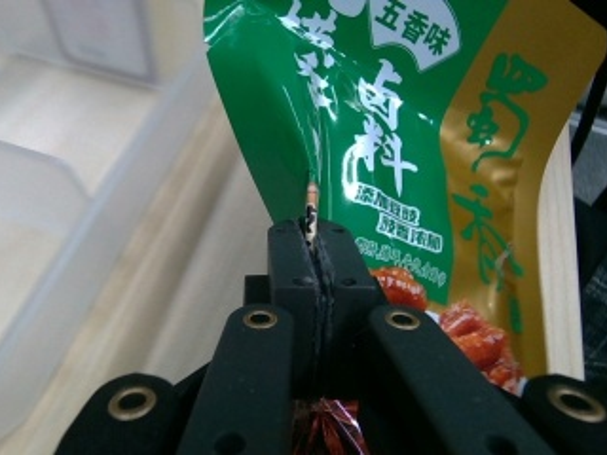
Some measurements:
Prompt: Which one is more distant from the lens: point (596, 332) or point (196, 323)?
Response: point (596, 332)

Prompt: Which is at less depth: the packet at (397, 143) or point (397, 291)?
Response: point (397, 291)

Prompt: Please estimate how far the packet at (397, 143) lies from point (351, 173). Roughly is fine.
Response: 0.03 meters

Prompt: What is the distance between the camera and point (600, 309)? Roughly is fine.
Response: 0.26 meters

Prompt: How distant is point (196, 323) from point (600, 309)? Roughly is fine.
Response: 0.24 meters

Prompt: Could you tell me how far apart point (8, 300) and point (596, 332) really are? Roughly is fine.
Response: 0.31 meters

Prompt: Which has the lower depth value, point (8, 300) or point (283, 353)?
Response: point (283, 353)

